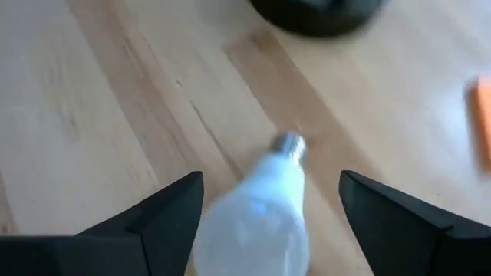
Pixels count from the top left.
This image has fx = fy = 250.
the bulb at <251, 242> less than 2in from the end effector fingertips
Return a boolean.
True

